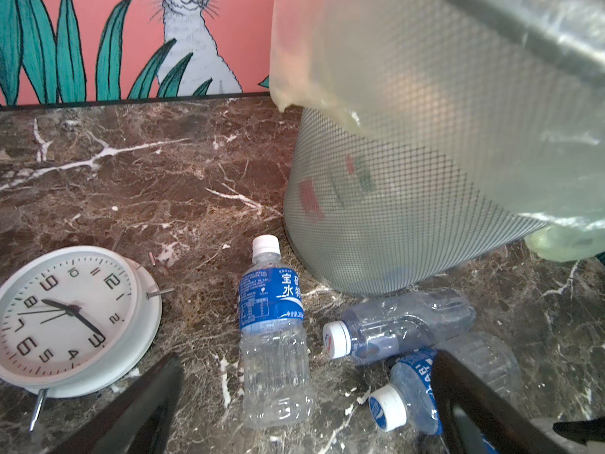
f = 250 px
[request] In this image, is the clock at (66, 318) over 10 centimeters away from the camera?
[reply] Yes
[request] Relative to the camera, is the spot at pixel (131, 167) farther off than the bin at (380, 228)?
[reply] Yes
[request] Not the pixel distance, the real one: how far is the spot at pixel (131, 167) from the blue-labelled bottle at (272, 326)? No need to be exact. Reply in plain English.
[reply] My estimate is 27 centimeters.
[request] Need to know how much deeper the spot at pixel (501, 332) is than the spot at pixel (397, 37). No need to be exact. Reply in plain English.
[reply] Just about 26 centimeters.
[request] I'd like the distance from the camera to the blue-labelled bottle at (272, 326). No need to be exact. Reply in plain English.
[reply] 23 centimeters from the camera.
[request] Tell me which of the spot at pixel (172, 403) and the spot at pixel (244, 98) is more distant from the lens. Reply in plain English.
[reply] The spot at pixel (244, 98) is more distant.
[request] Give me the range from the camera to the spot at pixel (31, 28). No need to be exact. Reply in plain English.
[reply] The camera is 30 centimeters from the spot at pixel (31, 28).
